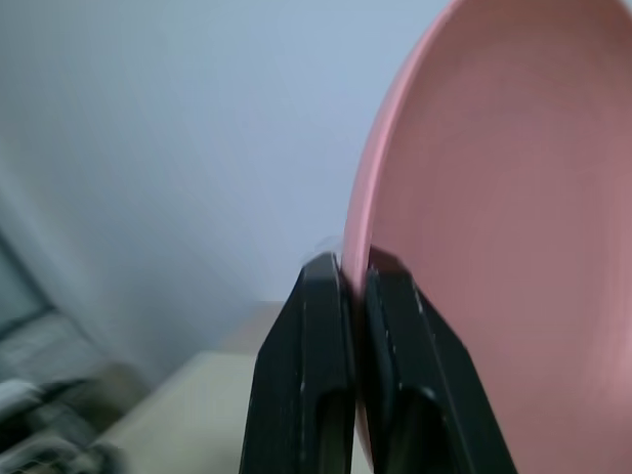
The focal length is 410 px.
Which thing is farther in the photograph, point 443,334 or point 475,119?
point 475,119

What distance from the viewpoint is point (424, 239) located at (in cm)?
11.4

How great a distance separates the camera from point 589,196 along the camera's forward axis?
6.56 inches

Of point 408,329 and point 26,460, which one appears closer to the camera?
point 408,329

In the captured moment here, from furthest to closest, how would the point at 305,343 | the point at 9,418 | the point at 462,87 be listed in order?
the point at 9,418, the point at 462,87, the point at 305,343

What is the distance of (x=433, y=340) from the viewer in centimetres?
6.6

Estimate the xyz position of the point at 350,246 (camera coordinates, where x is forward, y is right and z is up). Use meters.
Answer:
(0.081, 0.007, -0.002)

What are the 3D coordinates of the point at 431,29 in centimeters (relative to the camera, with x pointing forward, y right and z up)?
(8.4, 2.4, 4.4)

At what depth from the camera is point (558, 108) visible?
0.15 m

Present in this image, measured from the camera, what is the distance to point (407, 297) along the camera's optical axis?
0.07 meters

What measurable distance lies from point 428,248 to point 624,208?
0.373ft

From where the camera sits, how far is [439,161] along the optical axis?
0.12 meters

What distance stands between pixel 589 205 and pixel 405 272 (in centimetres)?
13.4

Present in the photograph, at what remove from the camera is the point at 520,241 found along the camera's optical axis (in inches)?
5.84

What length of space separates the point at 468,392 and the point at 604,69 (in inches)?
5.72

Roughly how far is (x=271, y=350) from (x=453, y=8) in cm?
8.2

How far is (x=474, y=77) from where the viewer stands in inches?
4.63

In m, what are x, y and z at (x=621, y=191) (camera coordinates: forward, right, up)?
(0.169, 0.127, 0.019)

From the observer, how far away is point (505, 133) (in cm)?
13.8

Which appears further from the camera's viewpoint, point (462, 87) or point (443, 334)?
point (462, 87)

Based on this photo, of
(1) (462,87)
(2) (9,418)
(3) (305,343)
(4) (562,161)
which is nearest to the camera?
(3) (305,343)

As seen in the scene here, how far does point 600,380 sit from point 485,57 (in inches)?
5.33

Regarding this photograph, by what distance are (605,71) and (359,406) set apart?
153mm
